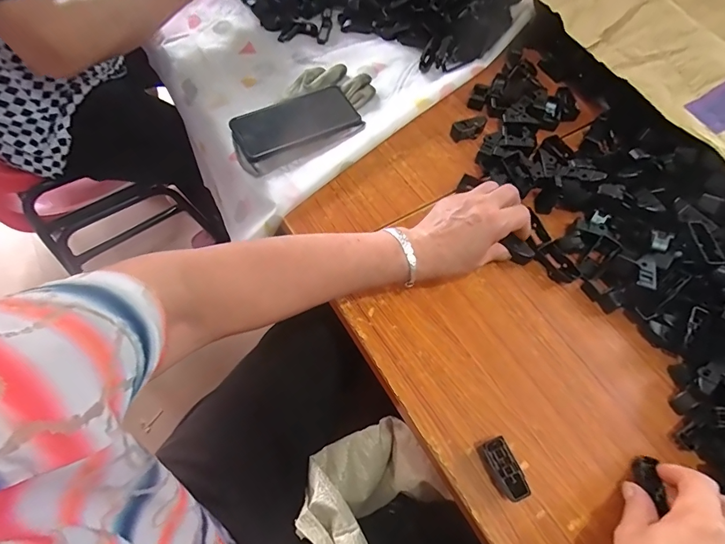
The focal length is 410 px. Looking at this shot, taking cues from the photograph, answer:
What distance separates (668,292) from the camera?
1.373 feet

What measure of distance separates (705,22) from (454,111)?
0.990 feet

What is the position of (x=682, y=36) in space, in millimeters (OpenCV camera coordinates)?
(387, -284, 499)

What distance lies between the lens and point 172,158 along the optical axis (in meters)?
0.86

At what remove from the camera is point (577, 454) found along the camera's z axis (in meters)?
0.38

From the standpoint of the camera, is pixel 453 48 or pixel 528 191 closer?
pixel 528 191

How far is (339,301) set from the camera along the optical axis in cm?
43.7

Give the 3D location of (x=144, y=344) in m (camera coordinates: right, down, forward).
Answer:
(-0.135, 0.045, 0.255)

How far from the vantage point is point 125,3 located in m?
0.58

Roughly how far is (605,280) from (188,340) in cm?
42.5

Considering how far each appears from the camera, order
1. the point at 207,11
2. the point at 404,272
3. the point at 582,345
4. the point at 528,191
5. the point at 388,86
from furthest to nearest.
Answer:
the point at 207,11, the point at 388,86, the point at 528,191, the point at 582,345, the point at 404,272

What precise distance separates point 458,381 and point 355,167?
28.8cm

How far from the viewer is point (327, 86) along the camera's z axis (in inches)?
22.66

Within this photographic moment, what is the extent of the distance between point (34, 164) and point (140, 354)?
0.64 m

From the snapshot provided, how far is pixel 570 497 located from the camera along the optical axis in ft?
1.18

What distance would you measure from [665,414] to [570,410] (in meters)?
0.09

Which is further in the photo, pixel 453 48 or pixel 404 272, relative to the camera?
pixel 453 48

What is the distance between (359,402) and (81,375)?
42.2 centimetres

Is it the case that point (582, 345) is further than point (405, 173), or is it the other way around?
point (405, 173)

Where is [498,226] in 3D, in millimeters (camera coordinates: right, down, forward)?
(132, -44, 400)

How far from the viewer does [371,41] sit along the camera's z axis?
0.66m

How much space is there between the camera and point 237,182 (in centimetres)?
53.6

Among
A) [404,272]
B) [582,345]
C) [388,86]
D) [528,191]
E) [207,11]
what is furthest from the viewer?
[207,11]
